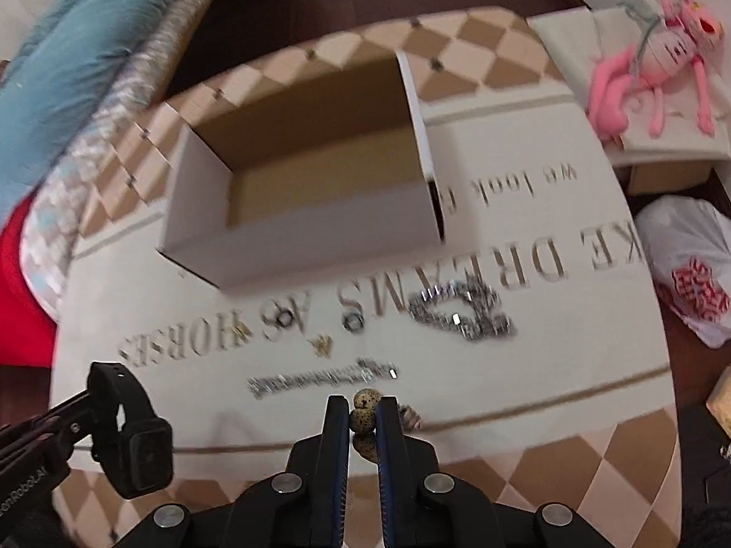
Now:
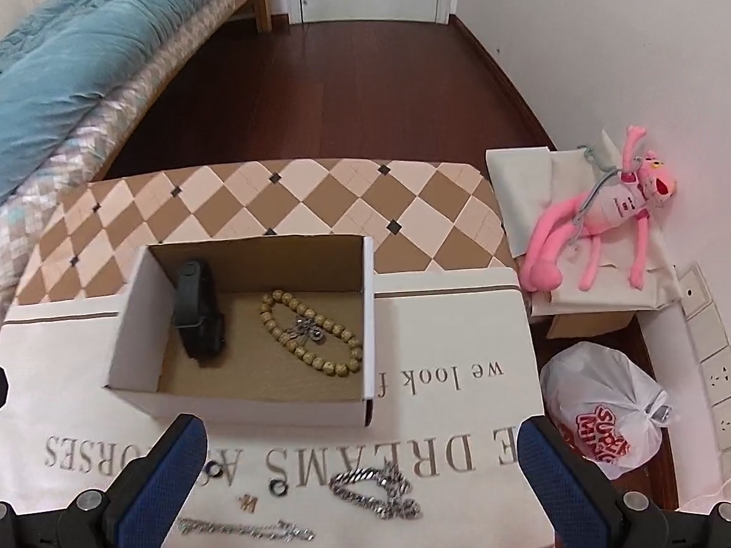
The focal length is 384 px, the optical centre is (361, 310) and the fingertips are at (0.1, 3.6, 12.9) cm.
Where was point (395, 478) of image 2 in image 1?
[481, 291]
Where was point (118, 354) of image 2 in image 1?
[173, 213]
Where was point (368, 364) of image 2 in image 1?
[424, 151]
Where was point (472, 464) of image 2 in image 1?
[563, 270]
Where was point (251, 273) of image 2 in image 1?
[294, 126]
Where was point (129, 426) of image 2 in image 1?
[196, 305]
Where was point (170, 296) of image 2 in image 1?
[222, 171]
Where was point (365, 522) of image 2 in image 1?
[454, 348]
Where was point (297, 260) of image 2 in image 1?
[336, 96]
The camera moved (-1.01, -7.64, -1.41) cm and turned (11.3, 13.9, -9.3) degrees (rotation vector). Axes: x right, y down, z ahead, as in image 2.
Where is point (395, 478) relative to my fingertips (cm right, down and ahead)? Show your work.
Same point in image 1: (481, 291)
Lens distortion: too large to triangulate
Depth by eye: about 25.4 cm
Right of the camera: about 2.5 cm
Down from the camera: about 12.0 cm
From the fingertips = (right, down, depth) - fingertips = (2.5, 12.0, 25.4) - (0.1, 3.6, 12.9) = (2.4, 8.4, 12.5) cm
Between the fingers? no
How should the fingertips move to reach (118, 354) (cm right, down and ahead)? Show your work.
Same point in image 1: (173, 213)
Lens distortion: too large to triangulate
Depth by eye: about 22.7 cm
Right of the camera: about -16.8 cm
Down from the camera: about 3.1 cm
From the fingertips = (right, down, depth) - fingertips = (-16.8, 3.1, 22.7) - (0.1, 3.6, 12.9) = (-16.9, -0.5, 9.8) cm
Between the fingers? no
